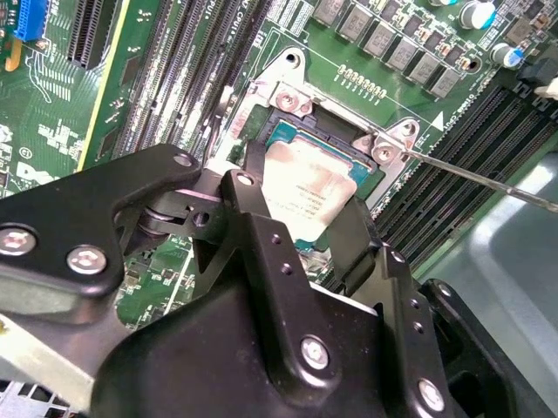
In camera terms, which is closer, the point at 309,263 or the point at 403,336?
the point at 403,336

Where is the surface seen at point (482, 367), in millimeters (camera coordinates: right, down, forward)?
(54, 42, 89)

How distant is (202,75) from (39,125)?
2.87 inches

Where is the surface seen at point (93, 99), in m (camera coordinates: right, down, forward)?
(-0.073, -0.043, 0.136)

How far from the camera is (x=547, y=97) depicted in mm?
124

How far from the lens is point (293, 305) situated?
69 millimetres

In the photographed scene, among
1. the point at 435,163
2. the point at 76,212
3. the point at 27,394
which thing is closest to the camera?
the point at 76,212

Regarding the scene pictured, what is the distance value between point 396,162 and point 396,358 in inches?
3.80

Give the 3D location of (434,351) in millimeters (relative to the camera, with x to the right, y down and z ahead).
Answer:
(37, 34, 80)

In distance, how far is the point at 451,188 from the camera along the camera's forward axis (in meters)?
0.159

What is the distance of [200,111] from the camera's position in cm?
13.7

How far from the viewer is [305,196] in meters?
0.149

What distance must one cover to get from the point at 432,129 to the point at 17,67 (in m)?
0.165

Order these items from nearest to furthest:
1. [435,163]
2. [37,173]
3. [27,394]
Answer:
[435,163]
[37,173]
[27,394]

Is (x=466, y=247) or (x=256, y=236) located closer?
(x=256, y=236)

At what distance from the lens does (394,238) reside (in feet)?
0.569

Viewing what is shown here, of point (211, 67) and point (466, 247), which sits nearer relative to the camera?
point (211, 67)

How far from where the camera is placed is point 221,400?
0.175ft

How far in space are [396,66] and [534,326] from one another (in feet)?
0.370

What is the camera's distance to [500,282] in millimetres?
152

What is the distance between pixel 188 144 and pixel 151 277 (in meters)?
0.085

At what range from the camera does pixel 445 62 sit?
128mm

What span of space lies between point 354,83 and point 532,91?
0.064m
